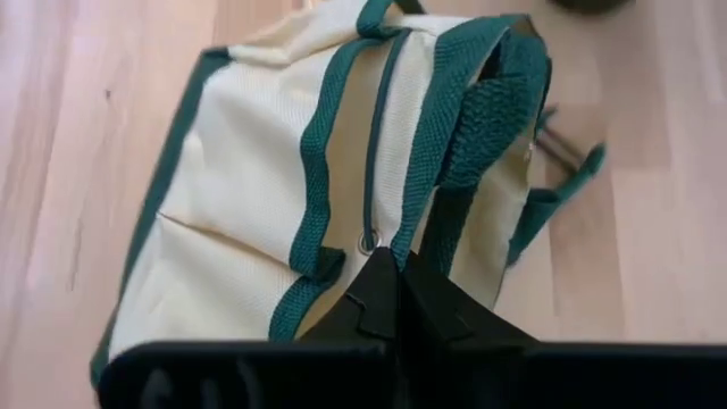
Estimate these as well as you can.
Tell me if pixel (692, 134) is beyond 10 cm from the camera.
yes
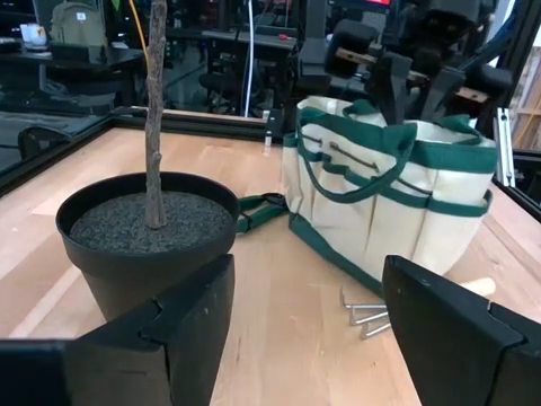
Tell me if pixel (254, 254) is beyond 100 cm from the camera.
no
